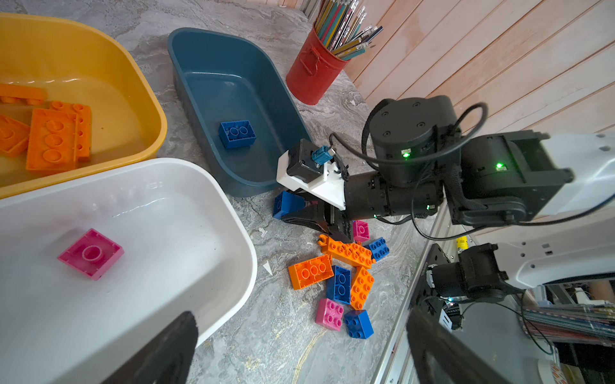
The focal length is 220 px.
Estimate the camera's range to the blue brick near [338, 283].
0.338 m
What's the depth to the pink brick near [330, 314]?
0.308 m
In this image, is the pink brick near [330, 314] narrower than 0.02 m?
nope
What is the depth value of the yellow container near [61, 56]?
0.235 m
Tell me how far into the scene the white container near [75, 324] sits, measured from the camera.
0.191 m
